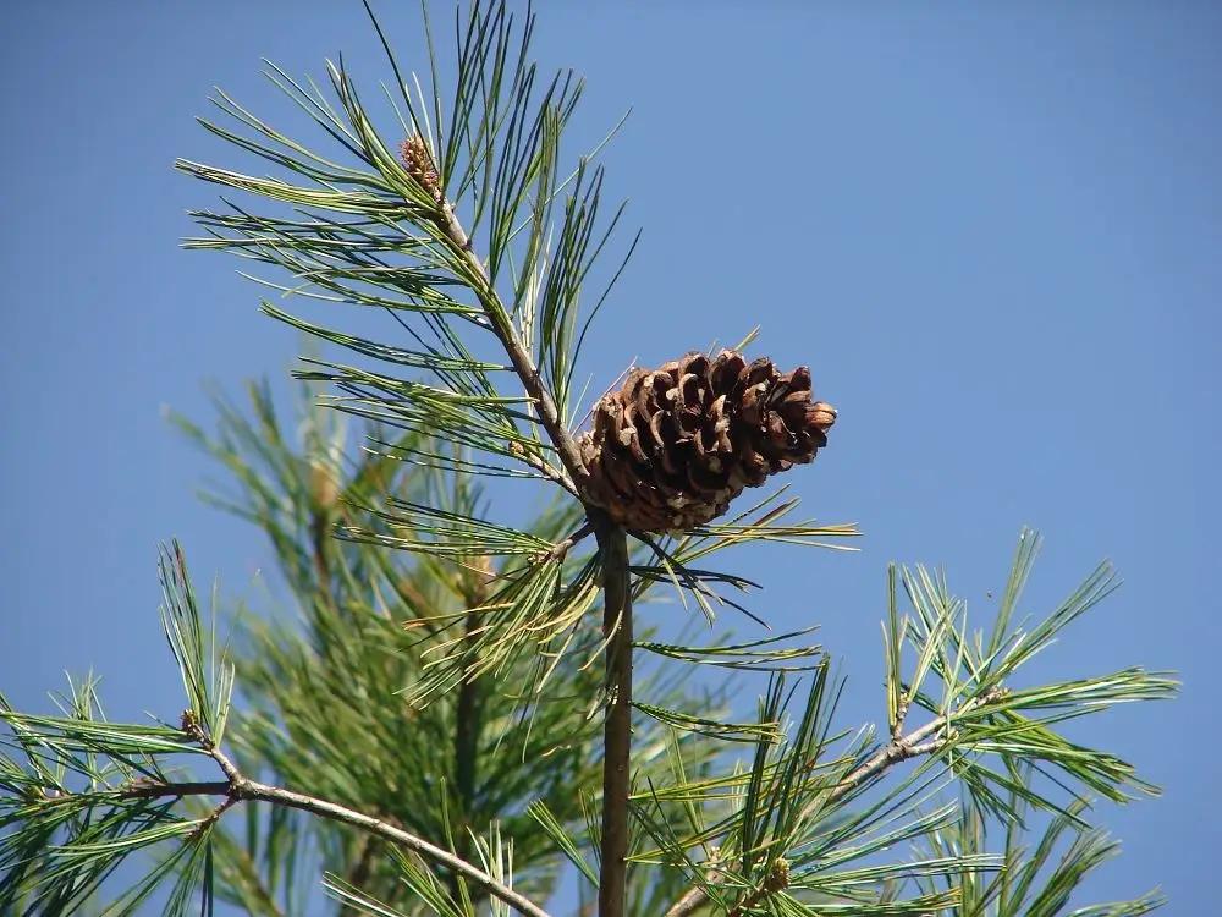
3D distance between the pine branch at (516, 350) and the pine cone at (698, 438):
3.5 inches.
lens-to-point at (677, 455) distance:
33.1 inches.
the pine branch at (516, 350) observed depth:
34.5 inches.
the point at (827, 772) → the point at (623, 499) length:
6.1 inches.
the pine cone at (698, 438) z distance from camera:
32.8 inches.
